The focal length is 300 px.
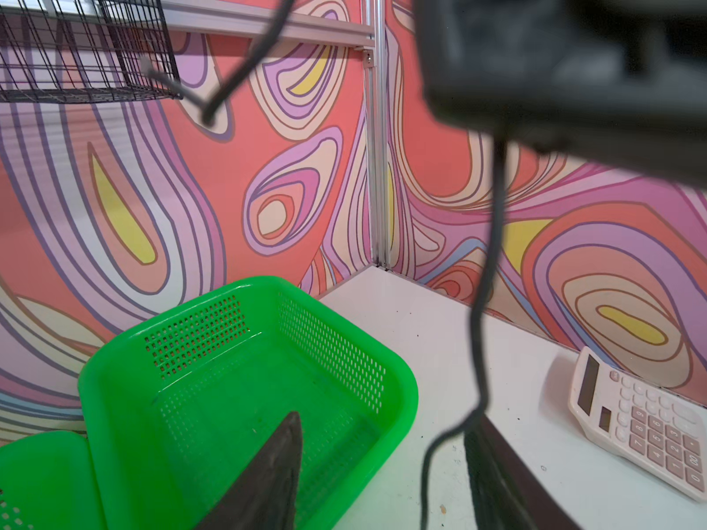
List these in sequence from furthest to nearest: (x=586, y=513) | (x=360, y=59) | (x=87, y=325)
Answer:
(x=360, y=59), (x=87, y=325), (x=586, y=513)

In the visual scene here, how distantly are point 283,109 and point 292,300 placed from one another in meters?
0.30

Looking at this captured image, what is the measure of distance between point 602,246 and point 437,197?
0.30 m

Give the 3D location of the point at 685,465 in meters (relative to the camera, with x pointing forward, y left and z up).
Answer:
(0.293, -0.366, -0.208)

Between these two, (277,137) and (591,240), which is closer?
(591,240)

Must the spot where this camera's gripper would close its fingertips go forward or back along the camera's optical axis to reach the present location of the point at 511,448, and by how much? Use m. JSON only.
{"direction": "back", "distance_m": 0.022}

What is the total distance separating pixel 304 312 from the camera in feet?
1.55

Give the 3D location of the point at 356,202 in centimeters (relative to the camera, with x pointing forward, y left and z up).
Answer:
(69.0, -1.2, 13.6)

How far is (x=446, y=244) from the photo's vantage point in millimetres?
636

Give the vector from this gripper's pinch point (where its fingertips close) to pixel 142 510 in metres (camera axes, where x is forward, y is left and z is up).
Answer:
(0.174, 0.182, -0.140)

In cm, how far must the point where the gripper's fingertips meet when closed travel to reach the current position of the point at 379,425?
32.0

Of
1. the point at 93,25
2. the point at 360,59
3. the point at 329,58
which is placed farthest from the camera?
the point at 360,59

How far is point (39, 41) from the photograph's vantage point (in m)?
0.33

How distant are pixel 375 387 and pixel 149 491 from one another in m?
0.24

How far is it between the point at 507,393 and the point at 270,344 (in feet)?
1.26

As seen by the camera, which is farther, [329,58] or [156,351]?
[329,58]

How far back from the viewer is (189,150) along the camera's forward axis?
1.457ft

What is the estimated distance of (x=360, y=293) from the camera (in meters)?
0.65

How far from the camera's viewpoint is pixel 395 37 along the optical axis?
54.7 cm

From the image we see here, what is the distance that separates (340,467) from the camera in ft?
1.15

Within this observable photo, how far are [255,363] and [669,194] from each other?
24.89 inches

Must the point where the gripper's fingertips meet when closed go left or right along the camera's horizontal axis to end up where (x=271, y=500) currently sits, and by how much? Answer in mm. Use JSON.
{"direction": "left", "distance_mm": 28}

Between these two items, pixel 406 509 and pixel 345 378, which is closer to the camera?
pixel 406 509

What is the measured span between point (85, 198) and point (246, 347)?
0.28 meters

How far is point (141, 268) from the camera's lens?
44.5 cm

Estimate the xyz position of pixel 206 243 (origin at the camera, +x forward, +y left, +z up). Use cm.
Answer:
(49.3, 22.8, 3.3)

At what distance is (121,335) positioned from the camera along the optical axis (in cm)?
43.8
